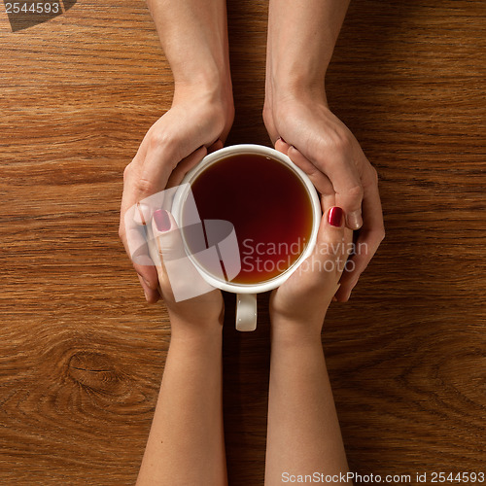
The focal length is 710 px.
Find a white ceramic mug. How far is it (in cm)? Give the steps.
Location: (265, 286)
Endpoints: (244, 146), (254, 329)
Size in the image = sqrt((254 - 244)^2 + (329 - 146)^2) = 183 px
Real size ≈ 14.3 cm
Depth = focal length * real size / size in the image = 710 * 14.3 / 183 = 55.5 cm
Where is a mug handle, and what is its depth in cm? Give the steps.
Location: (246, 311)
Endpoints: (246, 294), (246, 329)
Size in the image = 329 - 294 = 35 px
Real size ≈ 2.8 cm
Depth = focal length * real size / size in the image = 710 * 2.8 / 35 = 56.8 cm
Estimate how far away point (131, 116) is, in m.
0.616
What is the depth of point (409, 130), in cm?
61.8
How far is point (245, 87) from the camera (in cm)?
61.7
